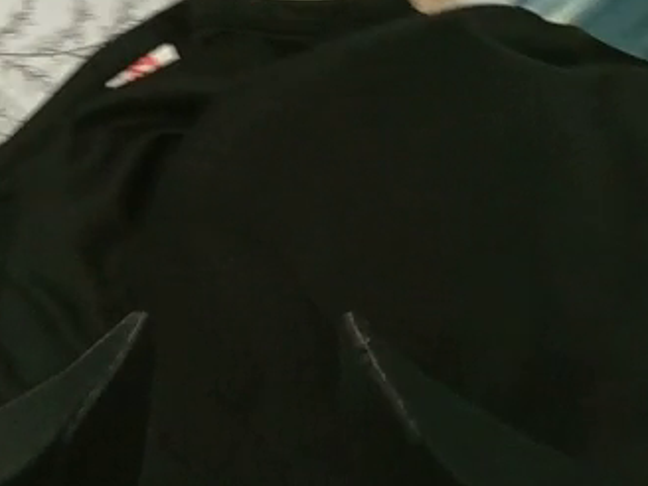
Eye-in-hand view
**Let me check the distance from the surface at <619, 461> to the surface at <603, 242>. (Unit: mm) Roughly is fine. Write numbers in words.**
forty-two millimetres

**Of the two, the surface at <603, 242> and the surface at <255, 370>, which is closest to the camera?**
the surface at <603, 242>

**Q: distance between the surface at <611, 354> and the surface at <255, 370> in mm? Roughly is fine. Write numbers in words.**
eighty-three millimetres

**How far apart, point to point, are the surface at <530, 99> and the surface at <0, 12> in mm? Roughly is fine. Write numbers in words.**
two hundred twenty-eight millimetres

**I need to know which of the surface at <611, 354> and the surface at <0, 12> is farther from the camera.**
the surface at <0, 12>

